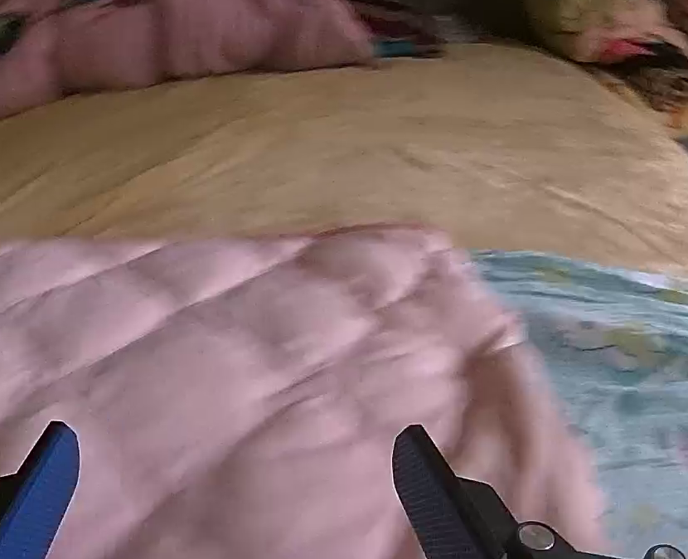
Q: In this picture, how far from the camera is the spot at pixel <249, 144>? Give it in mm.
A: 664 mm
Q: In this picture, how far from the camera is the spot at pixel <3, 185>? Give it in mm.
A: 632 mm
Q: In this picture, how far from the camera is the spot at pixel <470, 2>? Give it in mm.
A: 1510 mm
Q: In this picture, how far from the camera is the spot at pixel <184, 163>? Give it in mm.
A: 617 mm
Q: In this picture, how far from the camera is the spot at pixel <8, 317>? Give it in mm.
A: 211 mm
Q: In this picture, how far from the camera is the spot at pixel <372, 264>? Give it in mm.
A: 268 mm
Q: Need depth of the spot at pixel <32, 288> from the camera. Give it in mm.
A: 230 mm
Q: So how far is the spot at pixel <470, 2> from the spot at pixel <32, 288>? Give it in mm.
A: 1700 mm
